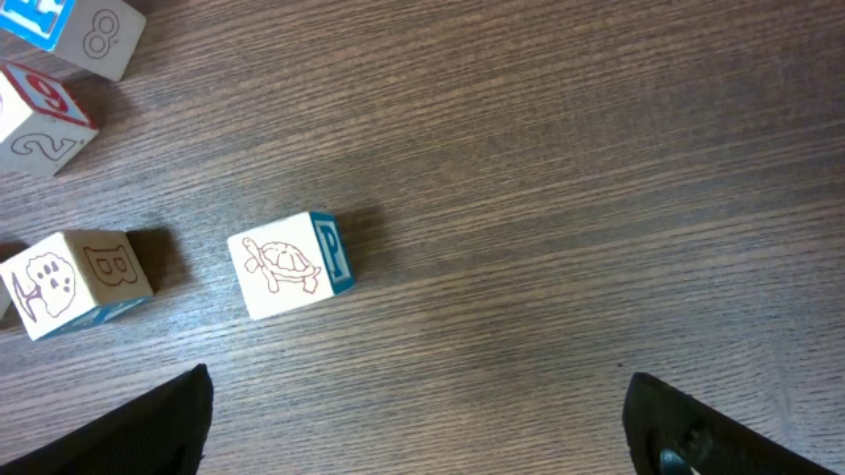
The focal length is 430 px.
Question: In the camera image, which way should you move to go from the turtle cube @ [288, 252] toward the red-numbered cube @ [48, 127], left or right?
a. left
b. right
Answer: a

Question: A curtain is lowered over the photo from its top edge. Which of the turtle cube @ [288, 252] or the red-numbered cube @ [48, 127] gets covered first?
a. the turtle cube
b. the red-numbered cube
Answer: b

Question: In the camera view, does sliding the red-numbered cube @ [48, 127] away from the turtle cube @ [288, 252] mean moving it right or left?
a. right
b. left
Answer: b

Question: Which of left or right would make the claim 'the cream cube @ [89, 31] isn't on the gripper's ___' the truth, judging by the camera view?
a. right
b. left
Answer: a

